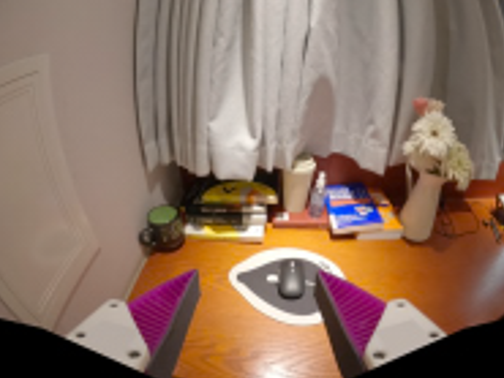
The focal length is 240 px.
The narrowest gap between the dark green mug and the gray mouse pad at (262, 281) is 16.5 cm.
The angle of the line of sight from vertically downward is 58 deg.
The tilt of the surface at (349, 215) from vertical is 82 deg.
